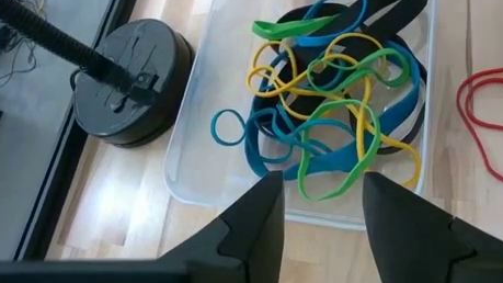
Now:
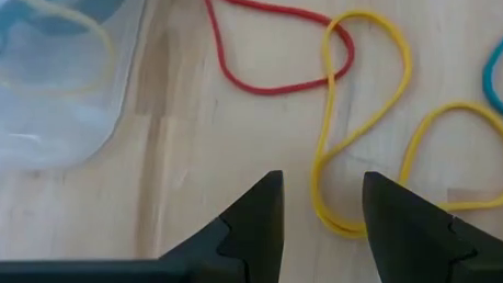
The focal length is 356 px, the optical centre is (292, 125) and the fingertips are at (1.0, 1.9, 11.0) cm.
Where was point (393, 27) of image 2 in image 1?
out of view
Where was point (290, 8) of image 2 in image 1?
out of view
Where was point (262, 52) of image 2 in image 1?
out of view
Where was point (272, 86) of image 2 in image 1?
out of view
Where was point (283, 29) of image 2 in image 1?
out of view
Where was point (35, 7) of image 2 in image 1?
[386, 142]
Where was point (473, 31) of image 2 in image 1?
out of view
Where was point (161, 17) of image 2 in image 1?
[441, 139]
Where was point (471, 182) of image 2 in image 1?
out of view
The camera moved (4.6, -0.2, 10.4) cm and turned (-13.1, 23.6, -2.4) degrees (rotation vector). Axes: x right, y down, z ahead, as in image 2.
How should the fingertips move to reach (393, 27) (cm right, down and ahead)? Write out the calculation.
Same point in image 1: out of view, so can't triangulate
Depth by eye ≈ 12.7 cm
Right of the camera = (x - centre x) · depth / focal length = (393 - 292) · 12.7 / 356 = 3.6 cm
Down from the camera = (y - centre y) · depth / focal length = (27 - 125) · 12.7 / 356 = -3.5 cm
Offset = (right, down, depth) - fingertips = (3.6, -3.5, 12.7) - (1.0, 1.9, 11.0) = (2.6, -5.4, 1.7) cm
Would the fingertips close on that exact spot? no
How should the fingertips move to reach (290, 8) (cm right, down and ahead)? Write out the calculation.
Same point in image 1: out of view, so can't triangulate
Depth by eye ≈ 12.9 cm
Right of the camera = (x - centre x) · depth / focal length = (290 - 292) · 12.9 / 356 = -0.1 cm
Down from the camera = (y - centre y) · depth / focal length = (8 - 125) · 12.9 / 356 = -4.2 cm
Offset = (right, down, depth) - fingertips = (-0.1, -4.2, 12.9) - (1.0, 1.9, 11.0) = (-1.1, -6.1, 1.9) cm
Would the fingertips close on that exact spot? no
